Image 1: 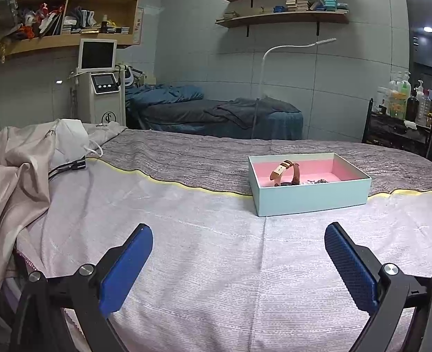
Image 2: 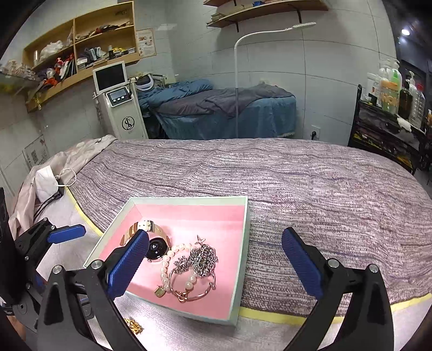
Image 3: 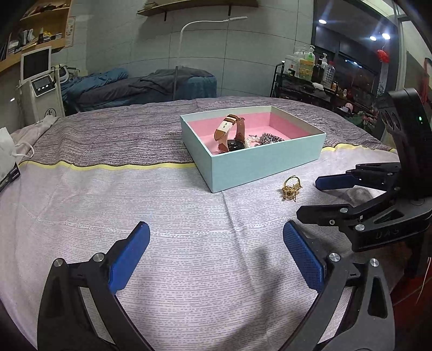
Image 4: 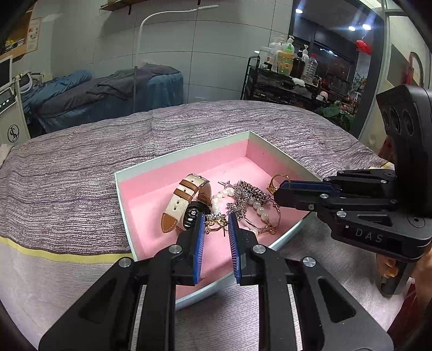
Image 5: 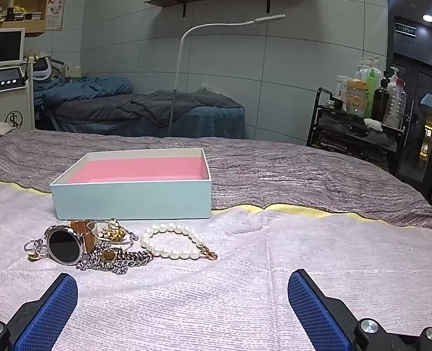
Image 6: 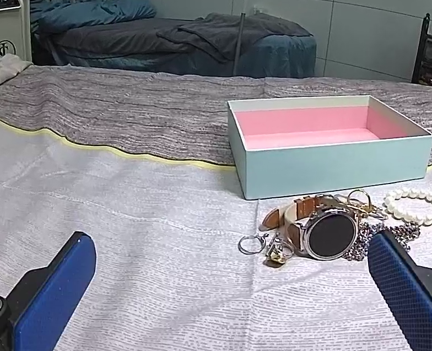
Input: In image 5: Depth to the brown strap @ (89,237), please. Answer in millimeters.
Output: 220 mm.
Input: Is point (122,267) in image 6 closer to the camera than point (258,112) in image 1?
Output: Yes.
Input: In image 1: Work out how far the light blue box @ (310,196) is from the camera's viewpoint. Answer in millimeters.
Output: 298 mm.
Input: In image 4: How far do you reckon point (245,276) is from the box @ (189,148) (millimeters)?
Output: 164 mm.
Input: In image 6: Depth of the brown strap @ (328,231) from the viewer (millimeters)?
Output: 225 mm.
